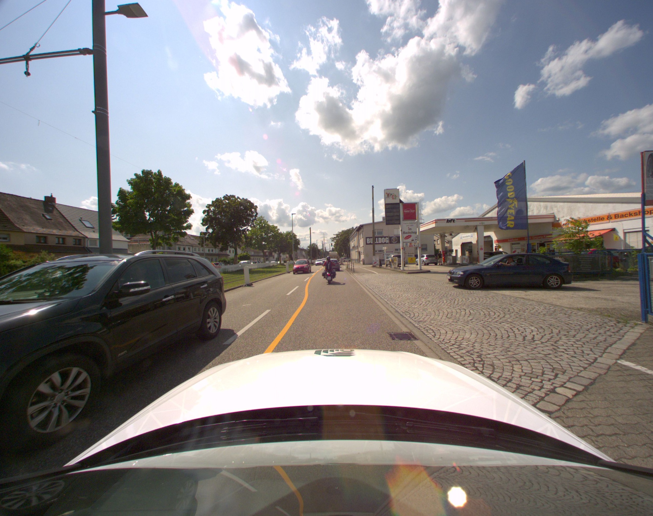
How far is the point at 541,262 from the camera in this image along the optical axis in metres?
9.84

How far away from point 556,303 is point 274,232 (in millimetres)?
54668

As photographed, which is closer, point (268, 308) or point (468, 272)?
point (268, 308)

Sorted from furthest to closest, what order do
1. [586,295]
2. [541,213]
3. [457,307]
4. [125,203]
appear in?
[541,213], [125,203], [586,295], [457,307]

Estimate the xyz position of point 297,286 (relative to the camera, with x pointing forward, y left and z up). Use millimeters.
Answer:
(13306, 1805, -1607)

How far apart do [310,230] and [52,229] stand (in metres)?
46.6

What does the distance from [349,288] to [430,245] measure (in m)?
48.7

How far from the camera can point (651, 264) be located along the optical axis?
14.4 ft

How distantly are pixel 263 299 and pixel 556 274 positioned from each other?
11143 mm

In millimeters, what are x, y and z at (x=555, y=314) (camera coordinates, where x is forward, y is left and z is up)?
(5465, -5010, -1278)

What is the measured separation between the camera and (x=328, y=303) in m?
8.35

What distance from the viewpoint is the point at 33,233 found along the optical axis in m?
27.2

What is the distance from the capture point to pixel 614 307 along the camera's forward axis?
5933 millimetres

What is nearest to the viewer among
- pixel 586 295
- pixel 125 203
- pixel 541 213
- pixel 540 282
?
pixel 586 295

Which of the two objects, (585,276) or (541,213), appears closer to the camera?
(585,276)

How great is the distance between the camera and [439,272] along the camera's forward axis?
18.9 m

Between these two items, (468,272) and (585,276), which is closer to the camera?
(468,272)

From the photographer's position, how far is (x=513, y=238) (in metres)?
30.3

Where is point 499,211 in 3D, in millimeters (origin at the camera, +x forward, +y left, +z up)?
(13506, -9291, 2445)

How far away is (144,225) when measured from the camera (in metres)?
19.7

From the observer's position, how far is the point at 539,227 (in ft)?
87.0

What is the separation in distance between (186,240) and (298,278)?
51682mm

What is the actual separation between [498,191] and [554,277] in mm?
6199
